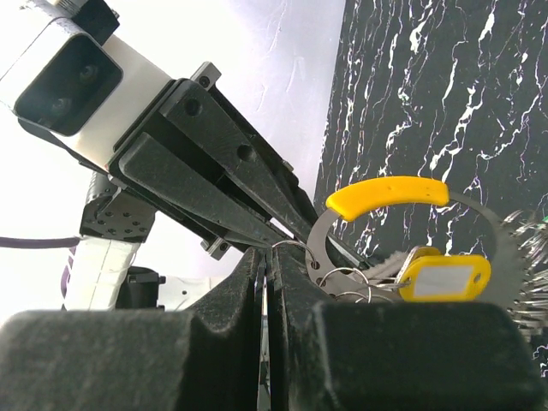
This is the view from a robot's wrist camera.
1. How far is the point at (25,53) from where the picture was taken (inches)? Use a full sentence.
The camera sees the point at (25,53) at a depth of 4.8 inches.
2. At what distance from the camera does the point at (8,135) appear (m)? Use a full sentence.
The point at (8,135) sits 0.612 meters from the camera.
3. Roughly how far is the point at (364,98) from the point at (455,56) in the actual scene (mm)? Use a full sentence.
The segment joining the point at (364,98) and the point at (455,56) has a length of 207 millimeters.
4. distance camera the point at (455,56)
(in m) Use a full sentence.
The point at (455,56) is at a depth of 0.416 meters.
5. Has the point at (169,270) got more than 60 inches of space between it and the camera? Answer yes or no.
No.
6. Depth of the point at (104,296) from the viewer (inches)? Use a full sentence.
From the viewpoint of this photo, the point at (104,296) is 15.5 inches away.
